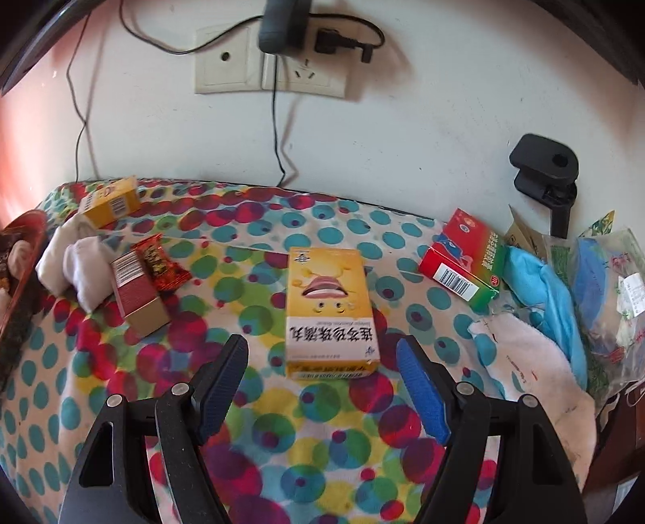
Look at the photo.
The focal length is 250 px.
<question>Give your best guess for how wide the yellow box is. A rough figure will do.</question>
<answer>0.05 meters</answer>
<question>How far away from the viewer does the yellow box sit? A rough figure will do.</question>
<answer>0.14 meters</answer>
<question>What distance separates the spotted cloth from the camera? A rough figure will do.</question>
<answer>0.11 meters</answer>
